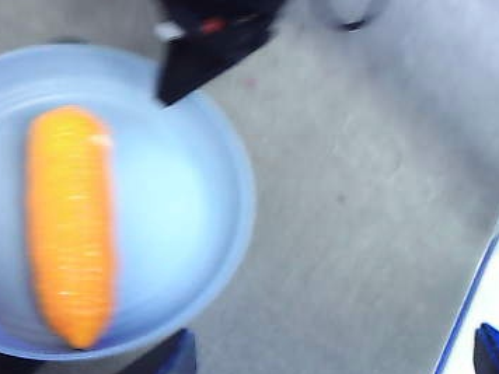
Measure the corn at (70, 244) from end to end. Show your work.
True size ≈ 16.6 cm
Endpoints: (64, 107), (76, 347)
Size in pixels = sqrt((76 - 64)^2 + (347 - 107)^2) = 240 px
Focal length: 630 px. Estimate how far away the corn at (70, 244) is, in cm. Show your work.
Depth = focal length * true size / size in pixels = 630 * 16.6 / 240 = 43.6 cm
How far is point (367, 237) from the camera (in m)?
0.525
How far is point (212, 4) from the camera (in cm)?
38.0
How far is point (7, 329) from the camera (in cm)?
39.0
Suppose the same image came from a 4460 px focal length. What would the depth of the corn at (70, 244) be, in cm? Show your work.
Depth = focal length * true size / size in pixels = 4460 * 16.6 / 240 = 308.5 cm
